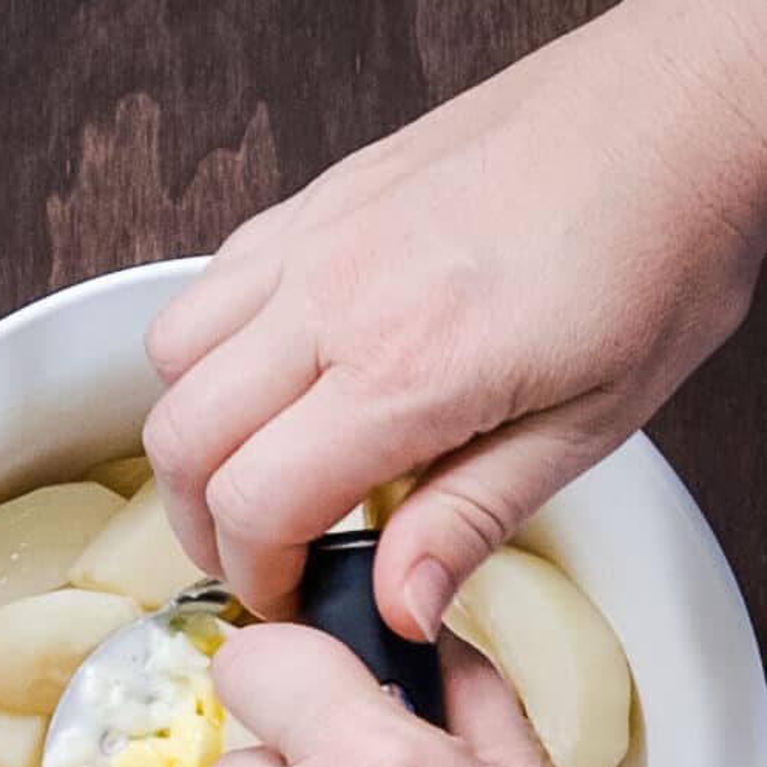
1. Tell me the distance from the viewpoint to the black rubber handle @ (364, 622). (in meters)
0.534 meters
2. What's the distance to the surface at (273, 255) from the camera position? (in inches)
21.2 inches
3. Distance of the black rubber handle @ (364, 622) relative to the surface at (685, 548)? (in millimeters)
91 millimeters
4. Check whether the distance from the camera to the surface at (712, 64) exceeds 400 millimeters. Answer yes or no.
yes
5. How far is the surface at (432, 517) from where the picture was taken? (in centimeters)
52.3 centimeters
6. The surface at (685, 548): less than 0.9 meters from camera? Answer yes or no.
yes
